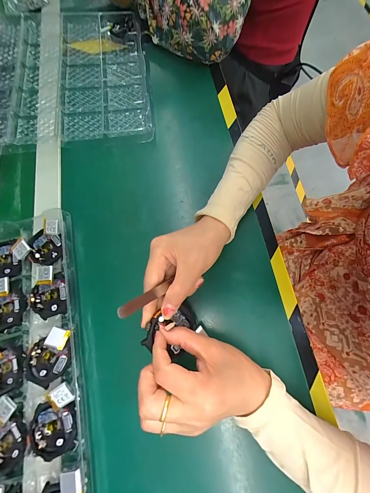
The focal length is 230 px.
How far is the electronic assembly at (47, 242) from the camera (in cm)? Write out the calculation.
Opposite edges: (45, 218), (45, 265)
Actual size ≈ 6.4 cm
Size in the image = 265 − 218 = 47 px
Distance from the camera = focal length × actual size / size in the image = 230 × 6.4 / 47 = 31.3 cm
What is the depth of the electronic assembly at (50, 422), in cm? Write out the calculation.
Opposite edges: (53, 389), (53, 460)
Actual size ≈ 7.5 cm
Size in the image = 460 − 389 = 71 px
Distance from the camera = focal length × actual size / size in the image = 230 × 7.5 / 71 = 24.3 cm
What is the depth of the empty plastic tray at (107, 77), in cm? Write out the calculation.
Opposite edges: (107, 12), (107, 139)
Actual size ≈ 22.0 cm
Size in the image = 139 − 12 = 127 px
Distance from the camera = focal length × actual size / size in the image = 230 × 22.0 / 127 = 39.8 cm
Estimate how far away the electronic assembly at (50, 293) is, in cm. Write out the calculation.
Opposite edges: (54, 274), (54, 316)
Actual size ≈ 5.4 cm
Size in the image = 316 − 274 = 42 px
Distance from the camera = focal length × actual size / size in the image = 230 × 5.4 / 42 = 29.6 cm
